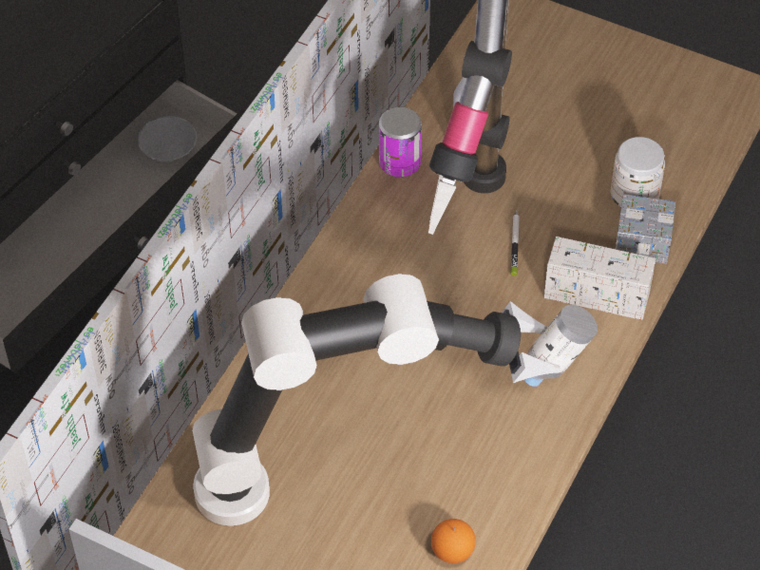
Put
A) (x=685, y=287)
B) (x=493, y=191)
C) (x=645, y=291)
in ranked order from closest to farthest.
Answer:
(x=645, y=291), (x=493, y=191), (x=685, y=287)

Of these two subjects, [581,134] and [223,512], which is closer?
[223,512]

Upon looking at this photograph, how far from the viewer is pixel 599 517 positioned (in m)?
3.825

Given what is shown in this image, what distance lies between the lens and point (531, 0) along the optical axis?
12.218 feet

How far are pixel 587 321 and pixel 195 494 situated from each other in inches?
26.16

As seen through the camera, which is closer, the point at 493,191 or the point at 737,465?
the point at 493,191

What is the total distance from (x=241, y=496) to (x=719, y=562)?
1156 mm

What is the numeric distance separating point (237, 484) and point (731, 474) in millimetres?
1295

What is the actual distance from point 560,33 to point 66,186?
1.069 metres

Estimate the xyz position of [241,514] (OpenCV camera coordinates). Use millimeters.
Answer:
(-213, 353, 3017)

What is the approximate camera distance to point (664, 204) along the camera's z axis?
131.39 inches

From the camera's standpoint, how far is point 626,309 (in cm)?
326.3

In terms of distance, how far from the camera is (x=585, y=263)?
3.227 m

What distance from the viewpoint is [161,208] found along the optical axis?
12.790 feet

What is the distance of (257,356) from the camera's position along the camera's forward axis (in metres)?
2.738

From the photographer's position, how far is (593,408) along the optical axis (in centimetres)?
317.0

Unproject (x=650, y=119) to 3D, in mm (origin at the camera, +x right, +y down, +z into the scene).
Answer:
(488, -299, 3543)

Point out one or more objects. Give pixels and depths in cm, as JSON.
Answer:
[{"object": "can", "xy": [400, 142], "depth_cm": 338.2}, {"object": "pen", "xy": [515, 244], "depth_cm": 335.8}]
